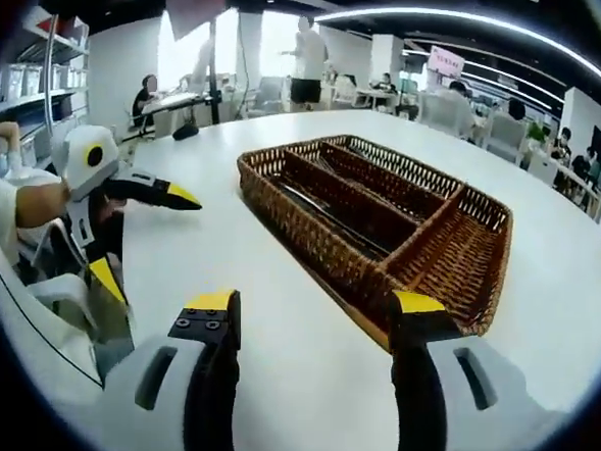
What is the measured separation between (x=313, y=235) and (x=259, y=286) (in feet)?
0.228

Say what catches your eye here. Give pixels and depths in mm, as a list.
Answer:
- tray [298, 234]: 212 mm

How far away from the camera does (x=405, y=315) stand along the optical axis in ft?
0.279

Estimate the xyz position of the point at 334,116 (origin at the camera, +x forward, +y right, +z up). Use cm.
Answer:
(82.1, 14.1, 45.6)

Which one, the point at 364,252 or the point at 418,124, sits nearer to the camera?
the point at 364,252

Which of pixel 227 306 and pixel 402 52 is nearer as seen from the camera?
pixel 227 306

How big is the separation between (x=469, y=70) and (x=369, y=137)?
5313mm

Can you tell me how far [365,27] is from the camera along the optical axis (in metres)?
3.562

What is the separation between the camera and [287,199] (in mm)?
209

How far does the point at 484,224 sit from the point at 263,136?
55.8 cm

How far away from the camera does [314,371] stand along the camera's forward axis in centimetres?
13.3

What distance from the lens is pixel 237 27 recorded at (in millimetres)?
2663

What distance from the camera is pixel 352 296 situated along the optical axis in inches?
6.88

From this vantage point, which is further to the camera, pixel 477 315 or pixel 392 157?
pixel 392 157

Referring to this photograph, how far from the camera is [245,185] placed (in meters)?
0.291

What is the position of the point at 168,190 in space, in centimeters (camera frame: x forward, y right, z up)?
(22.1, -15.8, 3.8)

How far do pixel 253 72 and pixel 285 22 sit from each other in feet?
4.862

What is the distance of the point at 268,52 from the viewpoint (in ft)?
10.639
